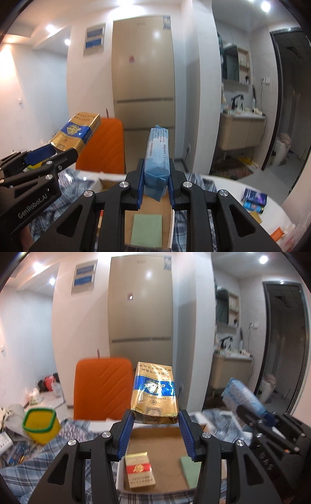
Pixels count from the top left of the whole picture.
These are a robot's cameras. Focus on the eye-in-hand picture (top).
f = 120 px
Input: Please tell me the depth of the blue tissue pack at pixel (157, 155) as seen from the camera.
(1) 10.3 cm
(2) 17.1 cm
(3) 6.2 cm
Output: (1) 10.3 cm
Input: Please tell me the depth of the spot at pixel (166, 222) as seen from the camera.
(1) 7.7 cm
(2) 39.1 cm
(3) 22.8 cm
(4) 13.2 cm
Output: (3) 22.8 cm
Input: Please tell me the depth of the spot at pixel (200, 136) as seen from the camera.
(1) 112.6 cm
(2) 192.9 cm
Output: (1) 112.6 cm
Input: Please tell me the depth of the spot at pixel (174, 108) as seen from the camera.
(1) 55.8 cm
(2) 165.4 cm
(3) 284.7 cm
(4) 96.1 cm
Output: (4) 96.1 cm
Input: Please tell me the depth of the spot at pixel (138, 77) as seen from the camera.
(1) 44.0 cm
(2) 86.7 cm
Output: (2) 86.7 cm
Input: Please tell me the depth of the spot at pixel (182, 167) as seen from the camera.
(1) 158.9 cm
(2) 657.7 cm
(3) 323.3 cm
(4) 78.1 cm
Output: (1) 158.9 cm
